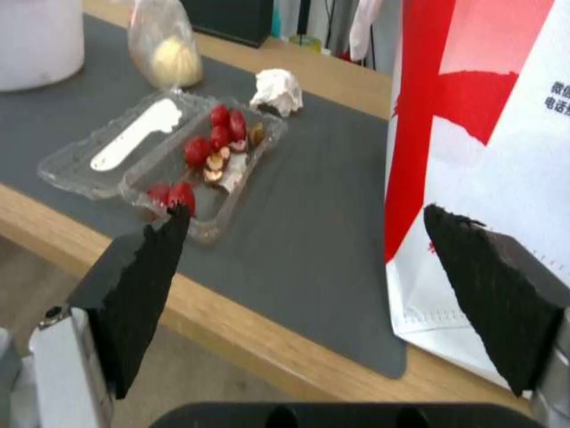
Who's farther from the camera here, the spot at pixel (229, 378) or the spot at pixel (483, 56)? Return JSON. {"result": "spot at pixel (229, 378)"}
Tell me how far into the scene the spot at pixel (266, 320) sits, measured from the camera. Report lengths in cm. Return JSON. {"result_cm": 23.3}
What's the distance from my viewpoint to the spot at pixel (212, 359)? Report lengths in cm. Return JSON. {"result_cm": 103.5}
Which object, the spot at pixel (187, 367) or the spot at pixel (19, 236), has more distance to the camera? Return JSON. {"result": "spot at pixel (187, 367)"}
